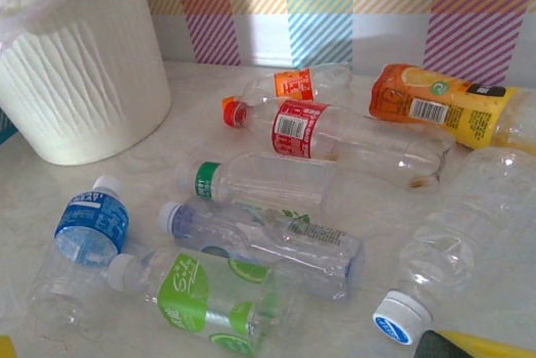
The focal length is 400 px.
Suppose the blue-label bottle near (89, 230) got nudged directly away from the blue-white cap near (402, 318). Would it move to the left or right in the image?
left
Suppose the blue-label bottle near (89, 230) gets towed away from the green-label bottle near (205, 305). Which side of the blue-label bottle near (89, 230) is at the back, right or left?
right
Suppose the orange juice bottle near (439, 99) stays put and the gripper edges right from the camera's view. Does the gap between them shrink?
yes
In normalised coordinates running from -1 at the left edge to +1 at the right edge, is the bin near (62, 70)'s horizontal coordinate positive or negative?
negative
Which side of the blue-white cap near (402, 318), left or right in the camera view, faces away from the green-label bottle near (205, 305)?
right
